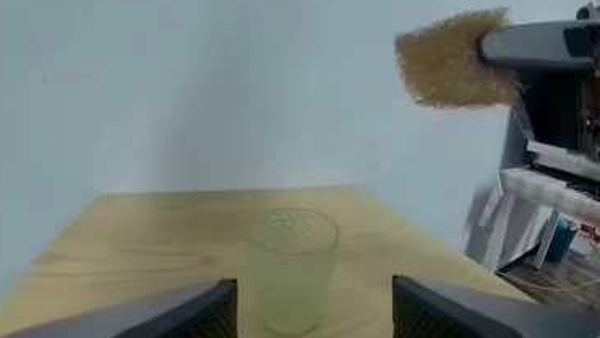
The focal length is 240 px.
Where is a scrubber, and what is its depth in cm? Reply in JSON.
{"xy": [451, 62], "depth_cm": 15.4}
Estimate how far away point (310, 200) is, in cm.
51.7
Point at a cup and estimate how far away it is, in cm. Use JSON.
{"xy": [292, 270], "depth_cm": 16.0}
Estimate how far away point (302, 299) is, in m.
0.170
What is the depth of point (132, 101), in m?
0.413
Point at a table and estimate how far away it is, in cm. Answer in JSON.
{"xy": [119, 249], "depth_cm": 27.1}
